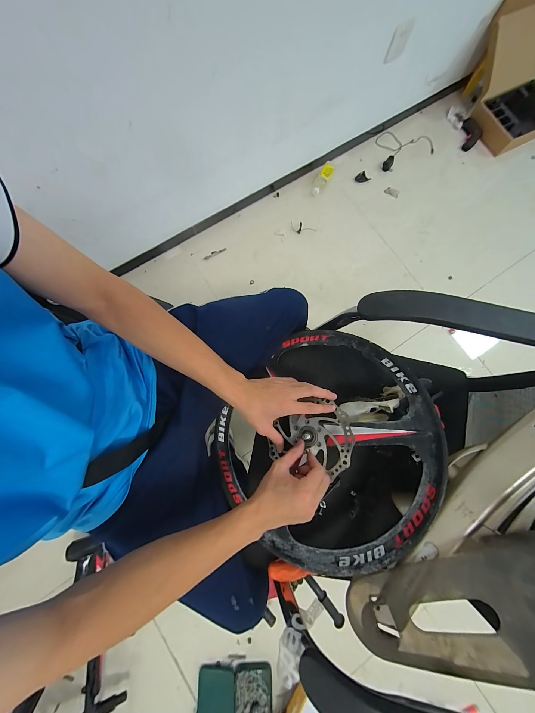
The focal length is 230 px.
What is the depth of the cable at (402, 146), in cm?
116.7
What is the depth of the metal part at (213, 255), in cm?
105.1
